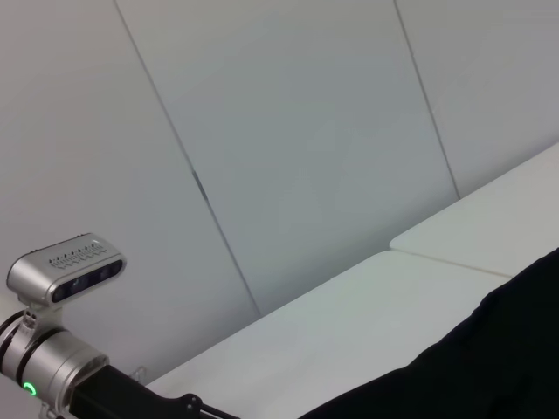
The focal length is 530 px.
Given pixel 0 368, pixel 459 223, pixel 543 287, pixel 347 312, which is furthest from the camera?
pixel 459 223

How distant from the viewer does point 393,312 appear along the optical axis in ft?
2.020

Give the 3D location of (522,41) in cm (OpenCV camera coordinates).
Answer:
(40.4, -29.0, 90.8)

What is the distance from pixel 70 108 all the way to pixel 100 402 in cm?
41.8

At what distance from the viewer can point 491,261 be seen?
25.15 inches

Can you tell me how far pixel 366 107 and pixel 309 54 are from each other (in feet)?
0.402

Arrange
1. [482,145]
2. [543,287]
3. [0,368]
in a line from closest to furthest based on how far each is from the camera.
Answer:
[0,368] → [543,287] → [482,145]

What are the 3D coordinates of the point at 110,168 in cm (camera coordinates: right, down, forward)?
(-23.4, -5.9, 71.4)

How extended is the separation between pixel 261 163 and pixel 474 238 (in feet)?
1.038

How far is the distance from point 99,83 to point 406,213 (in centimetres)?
51.0

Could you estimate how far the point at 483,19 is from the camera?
876 millimetres

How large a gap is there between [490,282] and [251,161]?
1.206 feet

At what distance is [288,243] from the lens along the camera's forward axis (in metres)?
0.816

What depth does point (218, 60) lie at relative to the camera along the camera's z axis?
743 millimetres

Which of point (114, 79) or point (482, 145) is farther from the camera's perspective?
point (482, 145)

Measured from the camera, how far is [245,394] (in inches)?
22.84

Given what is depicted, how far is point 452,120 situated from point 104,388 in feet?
2.271

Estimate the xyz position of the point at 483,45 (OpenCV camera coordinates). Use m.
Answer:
(0.328, -0.275, 0.884)

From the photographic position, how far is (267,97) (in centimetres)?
77.4

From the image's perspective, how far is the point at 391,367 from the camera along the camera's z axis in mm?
517

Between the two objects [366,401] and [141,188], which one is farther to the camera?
[141,188]

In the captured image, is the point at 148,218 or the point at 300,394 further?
the point at 148,218

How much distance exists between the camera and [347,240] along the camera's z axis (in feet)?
2.785
